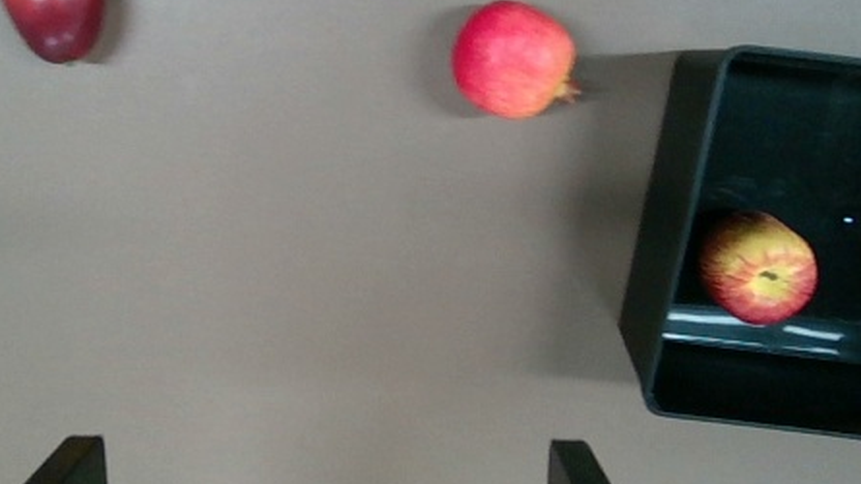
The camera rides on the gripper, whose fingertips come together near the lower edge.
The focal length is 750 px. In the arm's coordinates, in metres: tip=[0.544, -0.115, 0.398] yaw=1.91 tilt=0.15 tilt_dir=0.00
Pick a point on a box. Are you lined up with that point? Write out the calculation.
Box: pixel (658, 285)
Spot straight below the gripper: (386, 155)
Error right in the picture ≈ 0.181 m
Error up in the picture ≈ -0.076 m
Picture right, in the arm's axes = (cos(yaw), sin(yaw)) = (cos(1.91), sin(1.91)) = (-0.333, 0.943)
Picture up, in the arm's axes = (-sin(yaw), cos(yaw)) = (-0.943, -0.333)
Move = error right × picture right + error up × picture up = 0.181 × (-0.333, 0.943) + (-0.076) × (-0.943, -0.333) = (0.011, 0.196) m
Goal = tip + move = (0.544, -0.115) + (0.011, 0.196) = (0.555, 0.081) m
Length of the move = √(0.011² + 0.196²) = 0.196 m
Lined up (within 0.02 m)? 0.196 ≥ 0.02, so no
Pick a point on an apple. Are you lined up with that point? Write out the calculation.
Apple: pixel (757, 268)
Spot straight below the gripper: (386, 155)
Error right in the picture ≈ 0.250 m
Error up in the picture ≈ -0.068 m
Picture right, in the arm's axes = (cos(yaw), sin(yaw)) = (cos(1.91), sin(1.91)) = (-0.333, 0.943)
Picture up, in the arm's axes = (-sin(yaw), cos(yaw)) = (-0.943, -0.333)
Move = error right × picture right + error up × picture up = 0.250 × (-0.333, 0.943) + (-0.068) × (-0.943, -0.333) = (-0.019, 0.258) m
Goal = tip + move = (0.544, -0.115) + (-0.019, 0.258) = (0.525, 0.143) m
Length of the move = √((-0.019)² + 0.258²) = 0.259 m
Lined up (within 0.02 m)? 0.259 ≥ 0.02, so no
